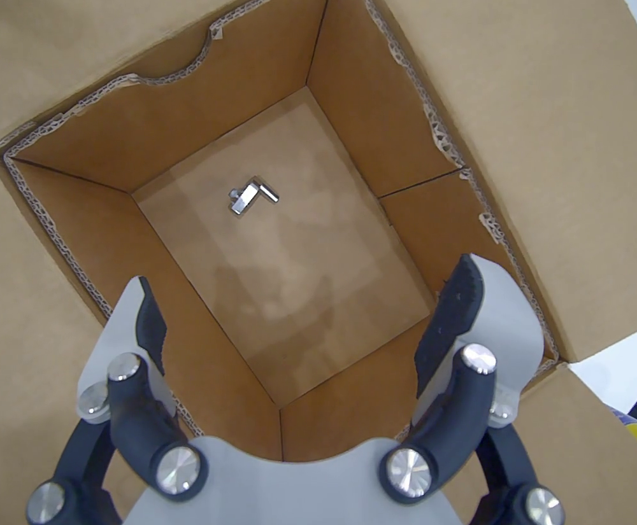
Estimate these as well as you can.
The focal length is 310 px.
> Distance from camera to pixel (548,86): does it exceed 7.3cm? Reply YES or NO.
YES
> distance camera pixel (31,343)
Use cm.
15.2cm
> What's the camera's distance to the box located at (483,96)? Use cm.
17.2cm
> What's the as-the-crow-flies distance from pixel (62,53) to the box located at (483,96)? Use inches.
9.2in
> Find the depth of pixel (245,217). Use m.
0.316m
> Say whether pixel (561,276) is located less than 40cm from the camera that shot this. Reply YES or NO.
YES
